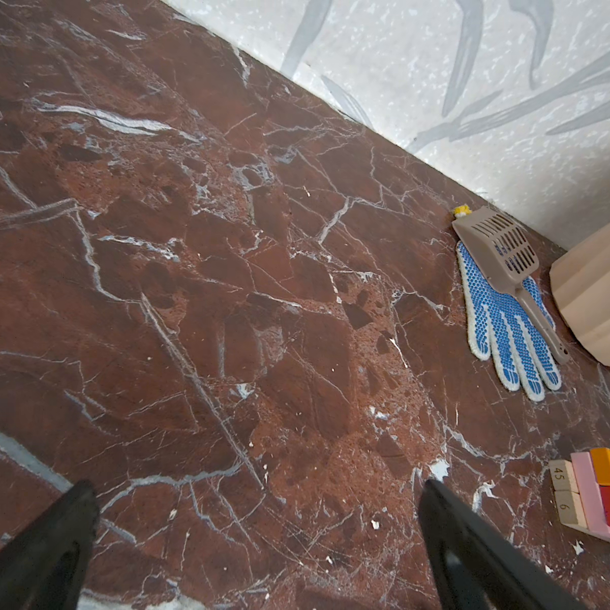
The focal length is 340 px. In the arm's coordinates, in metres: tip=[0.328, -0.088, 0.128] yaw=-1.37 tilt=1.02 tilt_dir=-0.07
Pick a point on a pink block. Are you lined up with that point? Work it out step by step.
Pink block: at (600, 530)
Where the gripper would land if lowered vertically: (167, 502)
Error right in the picture ≈ 0.355 m
Error up in the picture ≈ -0.021 m
Picture right, in the arm's axes = (cos(yaw), sin(yaw)) = (cos(-1.37), sin(-1.37)) = (0.199, -0.980)
Picture up, in the arm's axes = (-sin(yaw), cos(yaw)) = (0.980, 0.199)
Move = error right × picture right + error up × picture up = 0.355 × (0.199, -0.980) + (-0.021) × (0.980, 0.199) = (0.050, -0.352) m
Goal = tip + move = (0.328, -0.088) + (0.050, -0.352) = (0.378, -0.440) m
Distance to move = √(0.050² + (-0.352)²) = 0.356 m
Lined up (within 0.02 m)? 0.356 ≥ 0.02, so no
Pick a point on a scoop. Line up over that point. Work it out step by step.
Scoop: at (491, 236)
Where the gripper would land if lowered vertically: (167, 502)
Error right in the picture ≈ 0.340 m
Error up in the picture ≈ 0.256 m
Picture right, in the arm's axes = (cos(yaw), sin(yaw)) = (cos(-1.37), sin(-1.37)) = (0.199, -0.980)
Picture up, in the arm's axes = (-sin(yaw), cos(yaw)) = (0.980, 0.199)
Move = error right × picture right + error up × picture up = 0.340 × (0.199, -0.980) + 0.256 × (0.980, 0.199) = (0.319, -0.282) m
Goal = tip + move = (0.328, -0.088) + (0.319, -0.282) = (0.647, -0.370) m
Distance to move = √(0.319² + (-0.282)²) = 0.426 m
Lined up already (within 0.02 m)? 0.426 ≥ 0.02, so no
